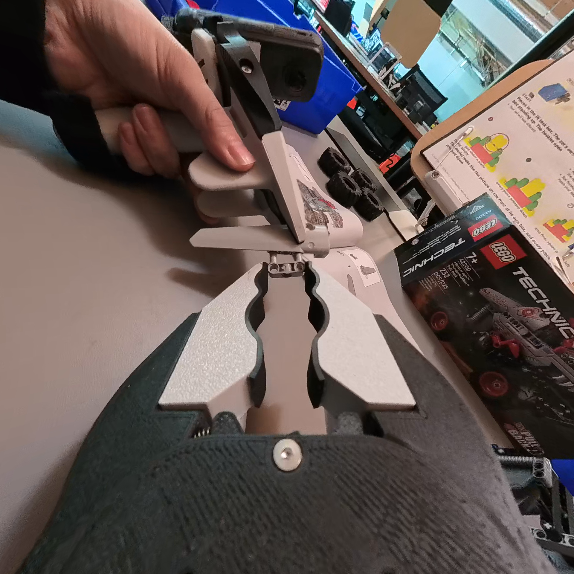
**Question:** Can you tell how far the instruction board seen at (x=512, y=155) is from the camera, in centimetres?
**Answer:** I'd estimate 36.6 cm.

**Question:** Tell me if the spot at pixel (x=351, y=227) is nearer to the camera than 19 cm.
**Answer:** no

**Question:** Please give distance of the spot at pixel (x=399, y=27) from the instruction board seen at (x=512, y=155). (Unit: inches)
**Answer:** They're about 69.8 in apart.

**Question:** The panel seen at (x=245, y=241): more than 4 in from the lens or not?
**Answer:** yes

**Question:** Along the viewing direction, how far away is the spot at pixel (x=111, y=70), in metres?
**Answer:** It's 0.136 m away.

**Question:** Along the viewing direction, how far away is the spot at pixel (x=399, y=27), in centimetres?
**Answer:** It's roughly 144.9 cm from the lens.

